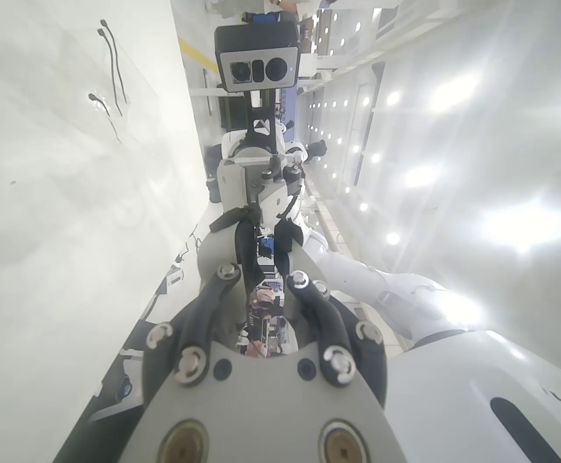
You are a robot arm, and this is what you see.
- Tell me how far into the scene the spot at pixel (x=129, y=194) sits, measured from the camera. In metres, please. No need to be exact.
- 0.29 metres
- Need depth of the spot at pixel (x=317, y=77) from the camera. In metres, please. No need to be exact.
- 5.94 metres
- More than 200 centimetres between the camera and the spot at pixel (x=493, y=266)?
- yep
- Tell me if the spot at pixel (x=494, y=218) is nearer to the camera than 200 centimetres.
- nope
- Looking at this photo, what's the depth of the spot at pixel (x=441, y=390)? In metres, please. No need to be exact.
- 0.25 metres
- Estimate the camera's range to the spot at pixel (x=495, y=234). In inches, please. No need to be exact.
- 119 inches
